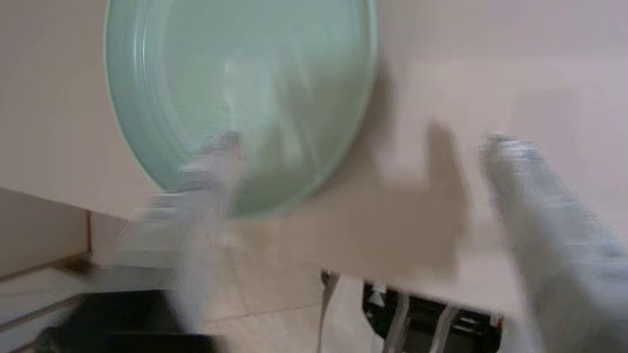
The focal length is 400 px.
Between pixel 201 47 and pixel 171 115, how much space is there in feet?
0.17

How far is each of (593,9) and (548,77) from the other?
30 mm

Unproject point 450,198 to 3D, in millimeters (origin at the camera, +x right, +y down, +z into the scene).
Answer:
(66, 11, 187)

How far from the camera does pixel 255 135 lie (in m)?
0.24

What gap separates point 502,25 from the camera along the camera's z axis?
0.17 meters

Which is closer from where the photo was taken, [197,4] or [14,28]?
[197,4]

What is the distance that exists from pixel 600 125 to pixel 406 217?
0.09 meters

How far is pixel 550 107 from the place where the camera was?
160 mm

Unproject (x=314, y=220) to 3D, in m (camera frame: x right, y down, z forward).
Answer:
(0.001, 0.025, 0.227)

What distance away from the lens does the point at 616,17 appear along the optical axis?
0.475 feet

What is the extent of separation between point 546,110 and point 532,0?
0.05 meters

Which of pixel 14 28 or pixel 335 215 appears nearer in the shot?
pixel 335 215

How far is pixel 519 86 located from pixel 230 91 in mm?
163

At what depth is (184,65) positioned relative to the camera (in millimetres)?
261

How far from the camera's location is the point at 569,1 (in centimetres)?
15.2

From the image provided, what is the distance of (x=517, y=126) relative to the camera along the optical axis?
0.17 m

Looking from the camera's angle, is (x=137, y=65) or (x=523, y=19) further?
(x=137, y=65)

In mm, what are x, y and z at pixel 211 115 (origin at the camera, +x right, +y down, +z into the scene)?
(-65, -39, 255)

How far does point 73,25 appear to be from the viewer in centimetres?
31.5

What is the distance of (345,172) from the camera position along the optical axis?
0.21 m

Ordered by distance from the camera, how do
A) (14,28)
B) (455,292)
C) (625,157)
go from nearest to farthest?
(625,157) → (455,292) → (14,28)

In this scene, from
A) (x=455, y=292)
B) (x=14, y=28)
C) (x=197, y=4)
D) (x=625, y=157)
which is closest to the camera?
(x=625, y=157)

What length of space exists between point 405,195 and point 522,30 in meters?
0.09
